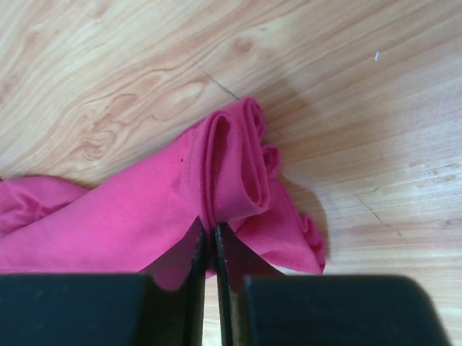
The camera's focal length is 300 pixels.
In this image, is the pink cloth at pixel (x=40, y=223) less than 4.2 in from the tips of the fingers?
no
